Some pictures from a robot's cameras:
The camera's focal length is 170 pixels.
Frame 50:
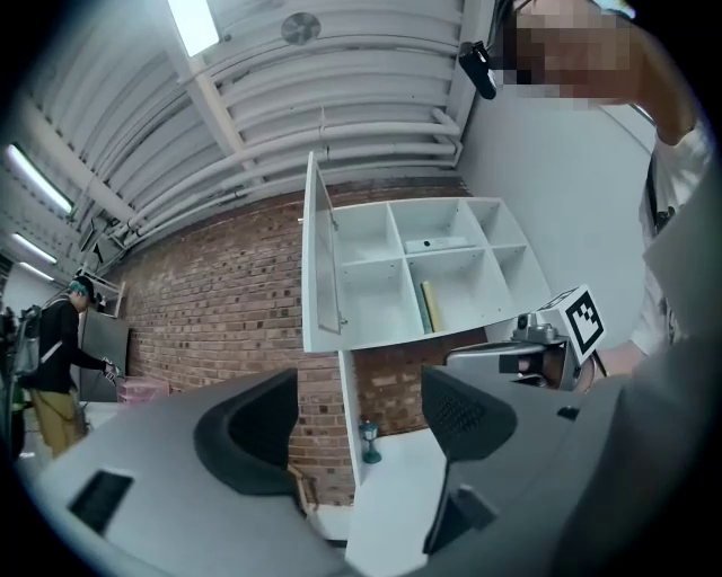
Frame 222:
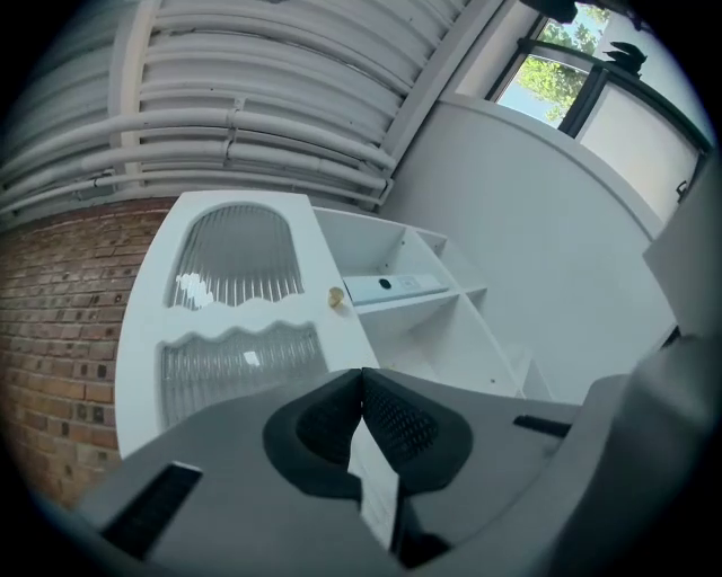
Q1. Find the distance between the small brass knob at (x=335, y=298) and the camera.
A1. 0.23m.

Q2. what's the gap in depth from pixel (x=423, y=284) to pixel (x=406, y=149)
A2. by 0.77m

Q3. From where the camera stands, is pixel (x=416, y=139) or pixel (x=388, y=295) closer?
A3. Pretty sure it's pixel (x=388, y=295).

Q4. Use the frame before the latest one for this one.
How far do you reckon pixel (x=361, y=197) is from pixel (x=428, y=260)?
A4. Roughly 0.93m.

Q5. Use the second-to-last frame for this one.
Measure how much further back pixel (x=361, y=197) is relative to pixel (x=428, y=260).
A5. Pixel (x=361, y=197) is 0.60m farther back.

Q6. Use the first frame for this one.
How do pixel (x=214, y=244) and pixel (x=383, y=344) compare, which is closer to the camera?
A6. It's pixel (x=383, y=344).

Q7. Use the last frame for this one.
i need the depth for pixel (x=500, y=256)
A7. Approximately 0.77m.

